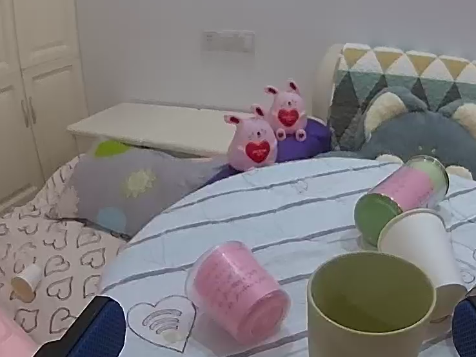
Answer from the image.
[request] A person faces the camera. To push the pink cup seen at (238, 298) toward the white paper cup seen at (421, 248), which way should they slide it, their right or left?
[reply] Left.
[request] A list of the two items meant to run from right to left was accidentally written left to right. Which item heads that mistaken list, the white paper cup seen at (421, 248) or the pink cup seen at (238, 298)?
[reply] The pink cup.
